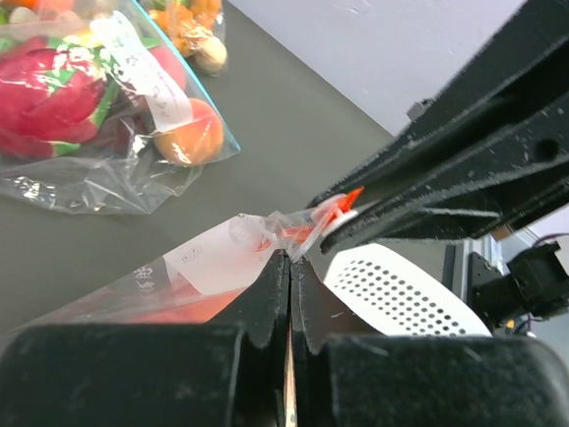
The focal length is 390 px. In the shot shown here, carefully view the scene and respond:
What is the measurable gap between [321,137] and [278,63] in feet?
0.545

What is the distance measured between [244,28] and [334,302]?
690 millimetres

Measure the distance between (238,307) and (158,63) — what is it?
32.7 cm

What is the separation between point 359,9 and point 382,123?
222mm

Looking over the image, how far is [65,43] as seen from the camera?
1.056 ft

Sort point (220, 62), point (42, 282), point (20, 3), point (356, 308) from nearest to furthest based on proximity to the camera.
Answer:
point (42, 282)
point (20, 3)
point (356, 308)
point (220, 62)

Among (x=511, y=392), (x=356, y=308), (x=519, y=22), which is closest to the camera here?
(x=511, y=392)

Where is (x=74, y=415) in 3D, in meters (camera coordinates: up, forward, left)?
(-0.016, 0.030, 0.017)

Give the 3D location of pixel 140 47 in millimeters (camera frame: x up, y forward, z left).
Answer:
(147, 337, 127)

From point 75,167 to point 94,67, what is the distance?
88mm

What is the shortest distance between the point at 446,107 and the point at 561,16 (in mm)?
43

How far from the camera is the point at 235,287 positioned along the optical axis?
168 mm

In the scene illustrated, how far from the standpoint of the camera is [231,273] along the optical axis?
0.169 m

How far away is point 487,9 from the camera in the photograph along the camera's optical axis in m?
0.610

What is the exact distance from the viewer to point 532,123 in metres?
0.124

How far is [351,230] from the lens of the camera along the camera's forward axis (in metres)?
0.138

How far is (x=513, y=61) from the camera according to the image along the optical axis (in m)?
0.128

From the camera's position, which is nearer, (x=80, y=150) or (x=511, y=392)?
(x=511, y=392)

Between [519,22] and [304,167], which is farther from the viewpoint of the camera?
[304,167]

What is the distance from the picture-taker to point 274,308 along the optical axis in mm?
90

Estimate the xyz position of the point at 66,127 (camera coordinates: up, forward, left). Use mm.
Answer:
(74, 329, 188)

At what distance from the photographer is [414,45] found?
0.683 meters

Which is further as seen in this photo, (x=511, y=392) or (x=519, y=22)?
(x=519, y=22)
